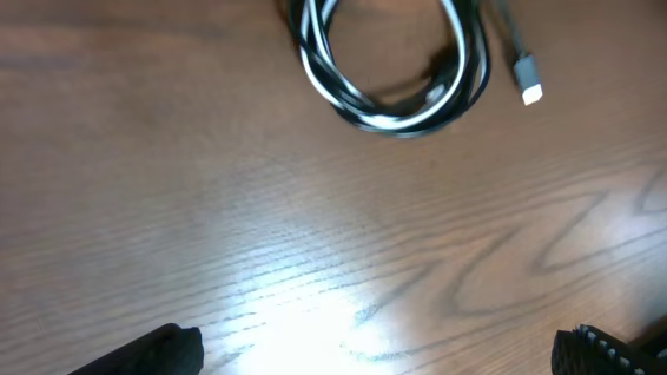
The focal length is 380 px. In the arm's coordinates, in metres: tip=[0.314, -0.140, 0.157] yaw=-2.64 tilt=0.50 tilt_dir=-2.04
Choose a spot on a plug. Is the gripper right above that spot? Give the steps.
Plug: pixel (524, 66)
Where the gripper would land: (271, 221)
Error right in the picture ≈ 0.184 m
Error up in the picture ≈ 0.107 m
Picture right, in the arm's axes = (cos(yaw), sin(yaw)) = (cos(-2.64), sin(-2.64)) = (-0.877, -0.481)
Picture up, in the arm's axes = (-sin(yaw), cos(yaw)) = (0.481, -0.877)
Move = error right × picture right + error up × picture up = 0.184 × (-0.877, -0.481) + 0.107 × (0.481, -0.877) = (-0.110, -0.182) m
New position = tip + move = (0.314, -0.140) + (-0.110, -0.182) = (0.204, -0.322) m
Length of the move = √((-0.110)² + (-0.182)²) = 0.213 m
Lined up (within 0.02 m)? 0.213 ≥ 0.02, so no
